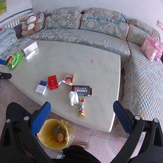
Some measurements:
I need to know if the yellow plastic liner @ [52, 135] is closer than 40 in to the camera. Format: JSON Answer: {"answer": true}
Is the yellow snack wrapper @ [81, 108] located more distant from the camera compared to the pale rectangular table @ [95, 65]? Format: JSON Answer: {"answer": false}
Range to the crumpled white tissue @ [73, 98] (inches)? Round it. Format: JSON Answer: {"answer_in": 15}
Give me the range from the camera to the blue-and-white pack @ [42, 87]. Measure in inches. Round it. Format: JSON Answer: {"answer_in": 17}
